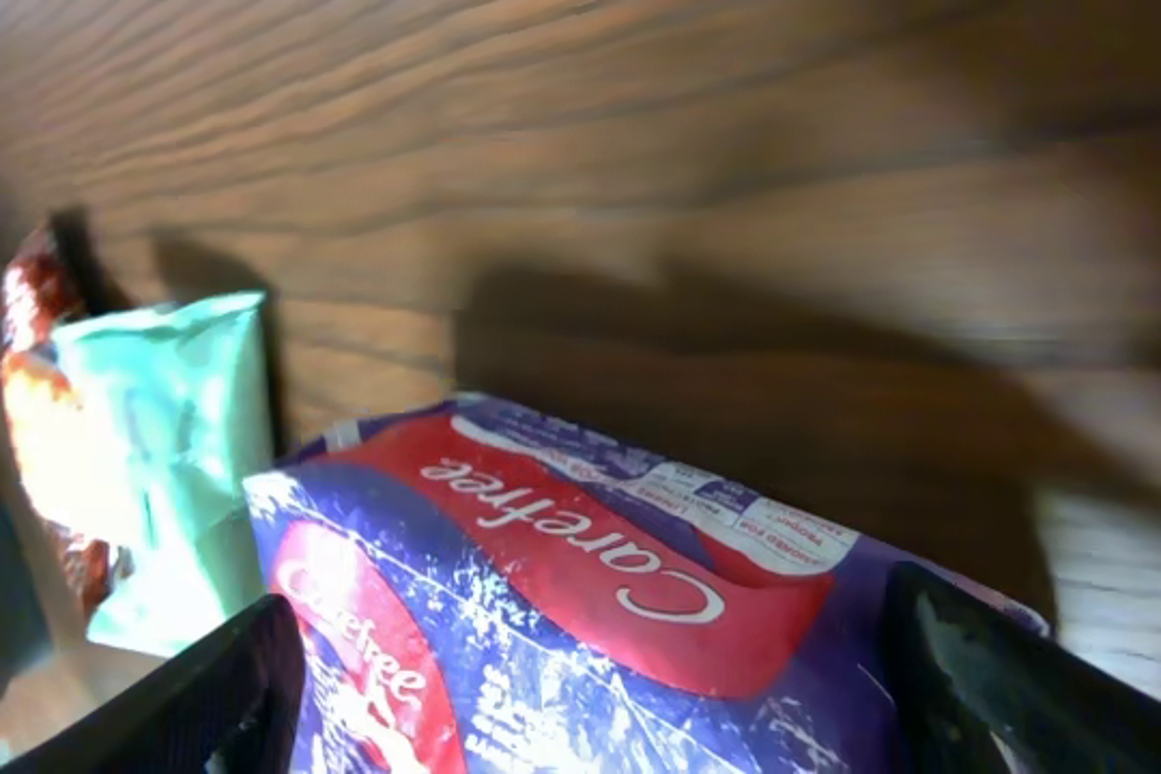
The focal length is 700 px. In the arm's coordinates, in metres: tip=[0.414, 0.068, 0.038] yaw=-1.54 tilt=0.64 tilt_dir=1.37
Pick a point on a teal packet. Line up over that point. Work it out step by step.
Teal packet: pixel (162, 366)
Going straight down, the gripper lands at: (568, 640)
Offset right in the picture ≈ -0.160 m
Offset up in the picture ≈ 0.008 m
Picture right, in the arm's axes = (cos(yaw), sin(yaw)) = (cos(-1.54), sin(-1.54)) = (0.031, -1.000)
Picture up, in the arm's axes = (-sin(yaw), cos(yaw)) = (1.000, 0.031)
Move = offset right × picture right + offset up × picture up = -0.160 × (0.031, -1.000) + 0.008 × (1.000, 0.031) = (0.003, 0.160) m
Goal = tip + move = (0.414, 0.068) + (0.003, 0.160) = (0.417, 0.228) m
Distance to move = √(0.003² + 0.160²) = 0.160 m
Lined up before the move (within 0.02 m)? 0.160 ≥ 0.02, so no
